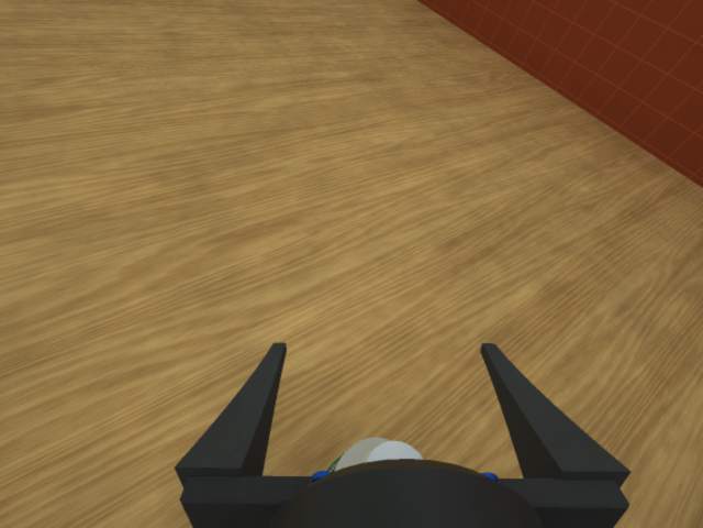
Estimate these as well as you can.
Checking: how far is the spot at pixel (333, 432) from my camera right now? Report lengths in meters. ~0.236 meters.
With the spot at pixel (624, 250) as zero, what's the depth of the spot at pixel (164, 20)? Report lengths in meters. ~0.101 meters.
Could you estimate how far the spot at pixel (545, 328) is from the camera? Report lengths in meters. ~0.333 meters.
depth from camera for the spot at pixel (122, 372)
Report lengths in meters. ~0.230 meters.
